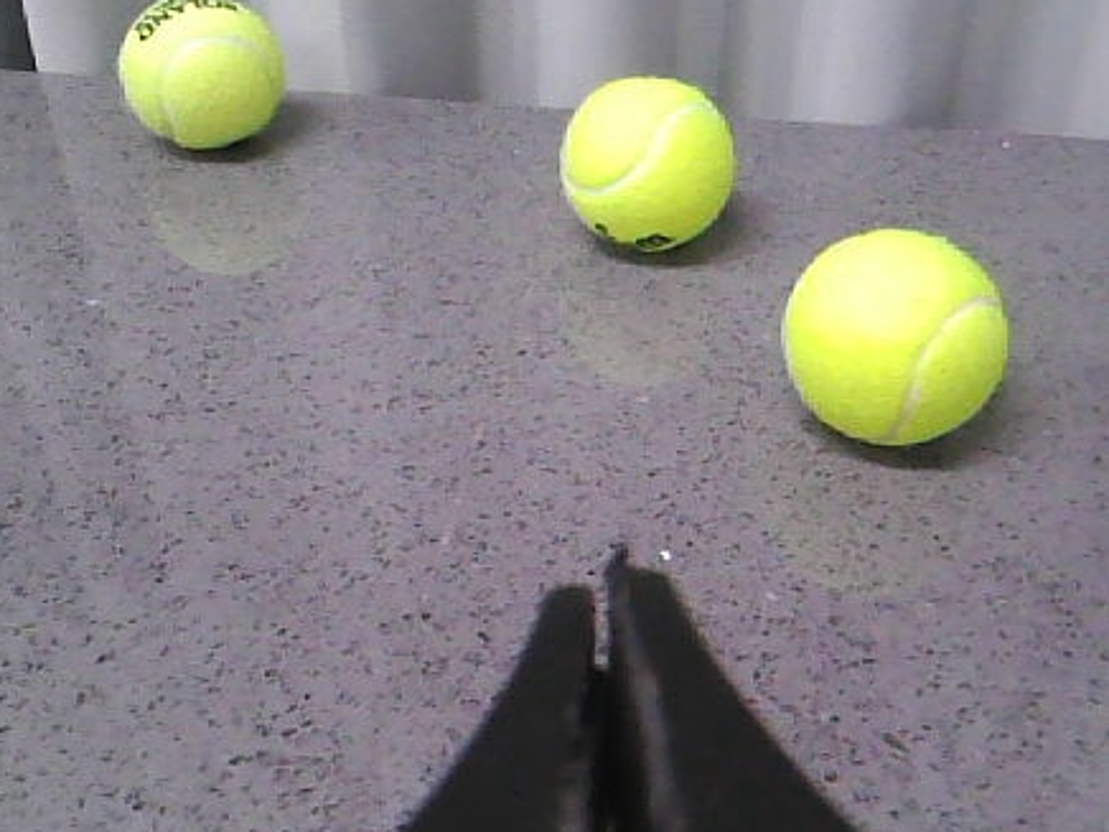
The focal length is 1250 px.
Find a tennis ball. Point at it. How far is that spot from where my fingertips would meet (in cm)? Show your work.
Where the fingertips would meet: pixel (619, 673), depth ≈ 11.7 cm
Tennis ball: pixel (896, 321), depth ≈ 36.0 cm
Ahead = object depth - fingertip depth = 36.0 - 11.7 = 24.3 cm
Right of the fingertips ≈ 8.6 cm
Down from the fingertips ≈ -3.4 cm
Straight-line distance = √(ahead² + right² + down²) = √(24.3² + 8.6² + (-3.4)²) = 26.0 cm
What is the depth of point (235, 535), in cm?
35.7
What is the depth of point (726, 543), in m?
0.36
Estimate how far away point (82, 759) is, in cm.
29.4
